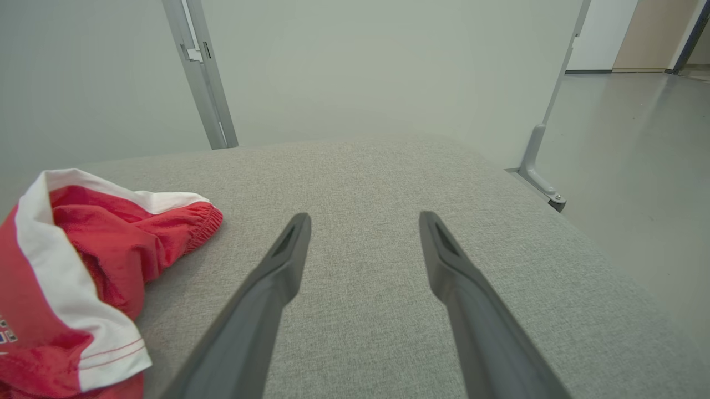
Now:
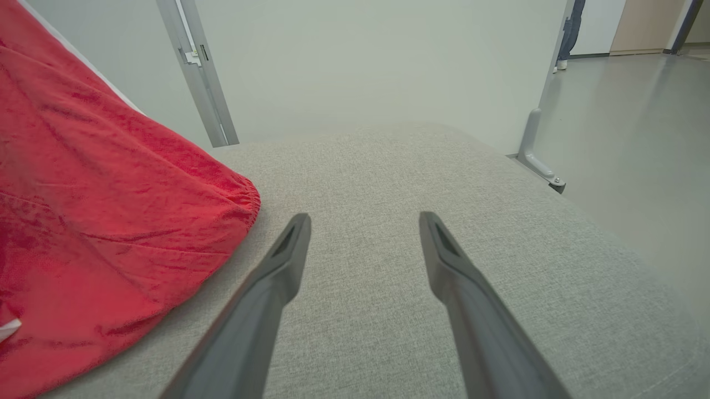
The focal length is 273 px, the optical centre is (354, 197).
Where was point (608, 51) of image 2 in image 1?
[611, 67]
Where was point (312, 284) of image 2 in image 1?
[307, 313]
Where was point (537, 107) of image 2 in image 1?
[541, 123]
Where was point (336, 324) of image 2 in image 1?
[333, 361]
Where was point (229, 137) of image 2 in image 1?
[228, 137]
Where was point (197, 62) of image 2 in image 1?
[199, 59]
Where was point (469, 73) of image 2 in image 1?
[475, 86]
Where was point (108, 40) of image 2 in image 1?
[108, 32]
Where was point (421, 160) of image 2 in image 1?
[426, 178]
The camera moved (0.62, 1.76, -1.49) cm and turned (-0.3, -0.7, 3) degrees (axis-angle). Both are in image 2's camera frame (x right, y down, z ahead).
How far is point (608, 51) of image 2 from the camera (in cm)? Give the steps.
Same point in image 1: (611, 67)
Lens distortion: too large to triangulate
Depth by eye ≈ 320.1 cm
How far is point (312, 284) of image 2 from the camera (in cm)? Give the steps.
Same point in image 1: (307, 313)
Lens distortion: small
Without the rotation = (307, 313) rotated by (0.3, 0.7, -3) degrees = (317, 313)
Disparity in y = 313 - 284 = 29 px
Pixels from centre = 313 - 197 = 116 px
Depth = (focal length × move down - pixels from centre × move ahead) / disparity = (273 × 1.76 - 116 × (-1.49)) / 29 = (480.48 - (-172.84)) / 29 = 653.32 / 29 = 22.5 cm
